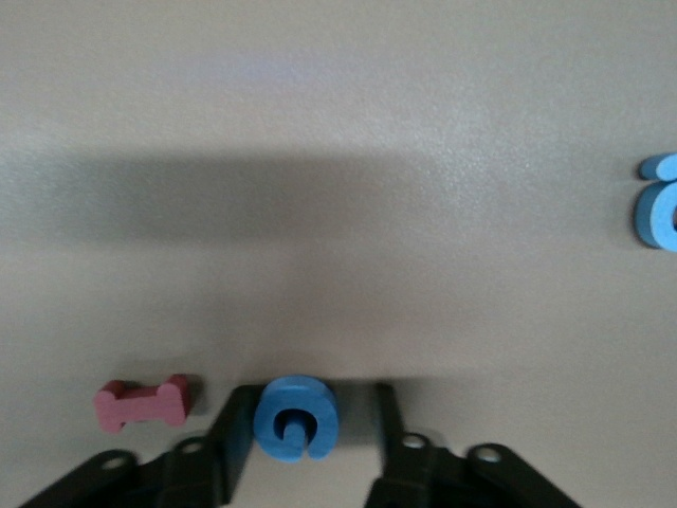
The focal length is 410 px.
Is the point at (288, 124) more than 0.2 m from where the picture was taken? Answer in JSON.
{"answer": false}
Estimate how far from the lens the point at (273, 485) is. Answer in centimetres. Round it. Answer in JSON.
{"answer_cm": 16}
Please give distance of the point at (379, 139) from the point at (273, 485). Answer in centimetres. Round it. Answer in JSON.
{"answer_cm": 14}
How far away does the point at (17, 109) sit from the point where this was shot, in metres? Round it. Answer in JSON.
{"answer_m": 0.14}
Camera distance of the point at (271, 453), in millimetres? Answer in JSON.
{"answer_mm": 151}
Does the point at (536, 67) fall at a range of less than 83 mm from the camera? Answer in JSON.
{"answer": false}
